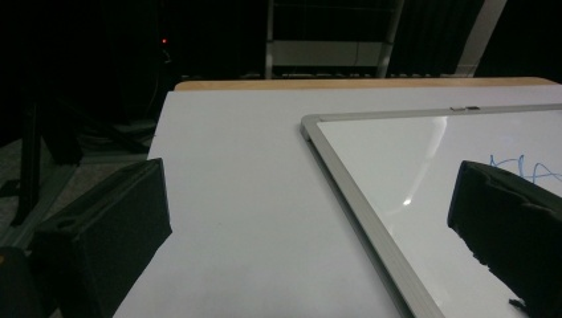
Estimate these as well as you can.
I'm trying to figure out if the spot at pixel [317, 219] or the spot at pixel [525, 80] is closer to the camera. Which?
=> the spot at pixel [317, 219]
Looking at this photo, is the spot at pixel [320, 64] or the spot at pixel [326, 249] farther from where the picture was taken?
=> the spot at pixel [320, 64]
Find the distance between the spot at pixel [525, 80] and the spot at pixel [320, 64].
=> 53.6 inches
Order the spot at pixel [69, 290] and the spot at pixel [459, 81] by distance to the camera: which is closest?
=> the spot at pixel [69, 290]
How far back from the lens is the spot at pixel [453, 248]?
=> 8.0 inches
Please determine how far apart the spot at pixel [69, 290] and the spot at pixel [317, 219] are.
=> 7.4 inches
